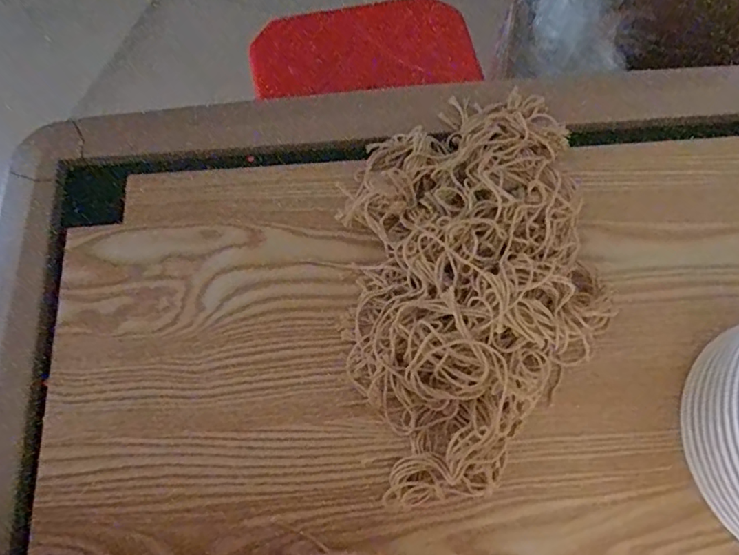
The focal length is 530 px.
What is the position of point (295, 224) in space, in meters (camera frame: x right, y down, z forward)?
(-0.055, -0.040, 0.395)

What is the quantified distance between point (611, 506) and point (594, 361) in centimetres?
9.1

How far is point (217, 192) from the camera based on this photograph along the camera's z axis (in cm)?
40.1

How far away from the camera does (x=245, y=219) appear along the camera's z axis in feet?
1.301

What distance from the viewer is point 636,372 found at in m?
0.359

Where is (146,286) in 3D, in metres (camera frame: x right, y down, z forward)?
(-0.161, 0.006, 0.380)

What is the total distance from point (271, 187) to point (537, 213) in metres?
0.197

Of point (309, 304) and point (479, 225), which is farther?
point (309, 304)

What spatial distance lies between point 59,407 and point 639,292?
1.343 feet

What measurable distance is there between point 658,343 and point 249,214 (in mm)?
307

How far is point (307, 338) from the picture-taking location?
0.364m

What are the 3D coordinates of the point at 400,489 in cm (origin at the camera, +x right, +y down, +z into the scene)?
(1.9, 13.1, 32.6)

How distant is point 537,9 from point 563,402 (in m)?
0.577

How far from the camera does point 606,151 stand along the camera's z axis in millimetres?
403

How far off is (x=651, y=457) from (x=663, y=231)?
164 millimetres

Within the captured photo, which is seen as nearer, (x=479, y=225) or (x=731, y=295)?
(x=479, y=225)

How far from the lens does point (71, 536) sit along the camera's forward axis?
0.323m

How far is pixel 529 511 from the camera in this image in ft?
1.083

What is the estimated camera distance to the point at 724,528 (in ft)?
1.065

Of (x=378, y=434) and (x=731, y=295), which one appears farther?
(x=731, y=295)

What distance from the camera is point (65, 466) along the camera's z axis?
34.1cm
